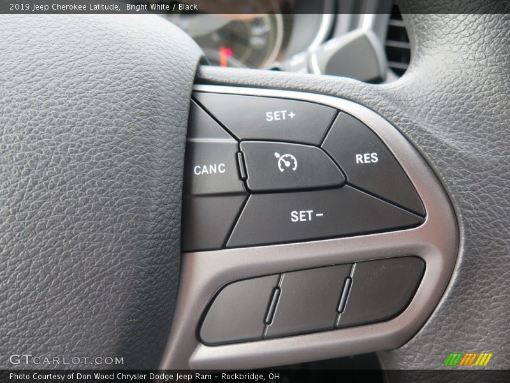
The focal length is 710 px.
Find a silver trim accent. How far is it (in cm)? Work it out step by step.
Location: (313, 256)
Opposite edges: (160, 366), (445, 195)
Size in pixels = sqrt((445 - 160)^2 + (366 - 195)^2) = 332 px
Actual size: about 8.7 cm
Depth = focal length * actual size / size in pixels = 710 * 8.7 / 332 = 18.6 cm
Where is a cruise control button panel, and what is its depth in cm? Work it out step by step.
Location: (287, 174)
Opposite edges: (186, 165), (415, 191)
Size in pixels = sqrt((415 - 186)^2 + (191 - 165)^2) = 230 px
Actual size: about 6.0 cm
Depth = focal length * actual size / size in pixels = 710 * 6.0 / 230 = 18.5 cm
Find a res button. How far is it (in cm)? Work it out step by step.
Location: (370, 163)
Opposite edges: (333, 126), (424, 214)
Size in pixels = sqrt((424 - 333)^2 + (214 - 126)^2) = 127 px
Actual size: about 3.4 cm
Depth = focal length * actual size / size in pixels = 710 * 3.4 / 127 = 19.0 cm
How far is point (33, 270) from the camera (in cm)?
16.2
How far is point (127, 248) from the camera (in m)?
0.169
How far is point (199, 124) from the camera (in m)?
0.188
